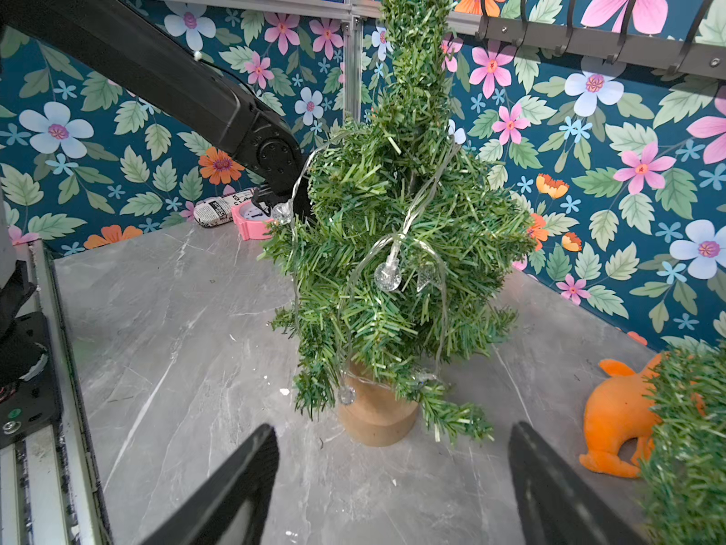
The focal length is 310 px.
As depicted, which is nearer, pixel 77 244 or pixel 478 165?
pixel 478 165

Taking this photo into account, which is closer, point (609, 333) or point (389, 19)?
point (389, 19)

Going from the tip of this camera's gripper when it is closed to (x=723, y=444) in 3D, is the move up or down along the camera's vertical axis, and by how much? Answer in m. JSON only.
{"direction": "down", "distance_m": 0.061}

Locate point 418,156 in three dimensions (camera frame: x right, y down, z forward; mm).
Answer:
(39, -73, 203)

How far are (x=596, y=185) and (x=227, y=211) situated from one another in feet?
2.453

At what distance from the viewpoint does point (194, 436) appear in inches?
15.33

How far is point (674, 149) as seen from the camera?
410 mm

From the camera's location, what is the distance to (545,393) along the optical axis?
43.8cm

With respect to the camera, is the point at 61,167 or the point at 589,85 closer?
the point at 589,85

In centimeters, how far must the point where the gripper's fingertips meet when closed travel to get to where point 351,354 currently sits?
12.6

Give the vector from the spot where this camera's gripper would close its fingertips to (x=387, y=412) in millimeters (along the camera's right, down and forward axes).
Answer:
(22, 99, 250)

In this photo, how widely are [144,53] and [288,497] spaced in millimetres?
414

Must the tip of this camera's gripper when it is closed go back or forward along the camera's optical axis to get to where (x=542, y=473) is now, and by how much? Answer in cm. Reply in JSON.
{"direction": "back", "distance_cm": 2.1}

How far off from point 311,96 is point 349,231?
759 mm

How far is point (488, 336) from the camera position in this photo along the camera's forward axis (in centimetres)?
25.0

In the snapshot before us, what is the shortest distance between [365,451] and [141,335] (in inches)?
14.97

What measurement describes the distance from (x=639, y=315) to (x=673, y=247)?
13.0 centimetres

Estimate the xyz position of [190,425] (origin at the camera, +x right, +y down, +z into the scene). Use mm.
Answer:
(-211, 176, 399)

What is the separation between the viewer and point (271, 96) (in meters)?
0.767

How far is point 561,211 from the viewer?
22.18 inches

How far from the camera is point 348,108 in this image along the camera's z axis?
90.1 centimetres

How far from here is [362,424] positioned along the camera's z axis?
1.188ft

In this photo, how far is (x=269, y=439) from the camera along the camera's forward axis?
0.100m

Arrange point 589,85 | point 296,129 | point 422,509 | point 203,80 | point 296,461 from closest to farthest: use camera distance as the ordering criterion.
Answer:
point 203,80 → point 422,509 → point 296,461 → point 589,85 → point 296,129

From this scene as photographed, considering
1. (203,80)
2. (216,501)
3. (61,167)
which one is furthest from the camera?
(61,167)

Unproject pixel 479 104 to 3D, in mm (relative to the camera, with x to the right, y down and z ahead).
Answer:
(248, -330, 616)

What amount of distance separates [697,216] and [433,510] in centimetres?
53.5
